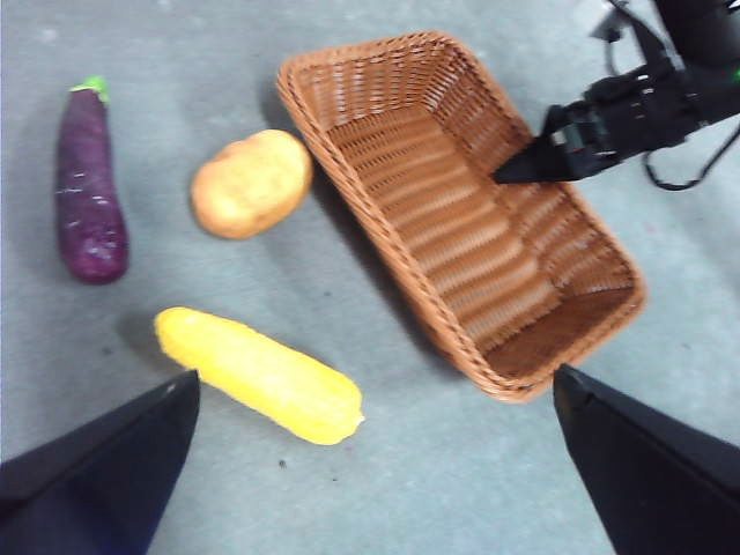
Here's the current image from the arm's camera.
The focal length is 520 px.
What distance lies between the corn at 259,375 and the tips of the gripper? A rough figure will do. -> 19 centimetres.
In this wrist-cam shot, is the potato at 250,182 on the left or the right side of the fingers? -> Left.
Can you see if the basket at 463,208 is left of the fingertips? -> No.
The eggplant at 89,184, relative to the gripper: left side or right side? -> Left.
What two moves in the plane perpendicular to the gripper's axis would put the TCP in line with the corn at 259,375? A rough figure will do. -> 7 centimetres left and 9 centimetres down.
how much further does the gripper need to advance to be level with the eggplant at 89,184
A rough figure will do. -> 21 centimetres.
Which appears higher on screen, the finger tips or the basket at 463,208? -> The basket at 463,208.
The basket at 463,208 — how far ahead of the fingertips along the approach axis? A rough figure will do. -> 35 centimetres.
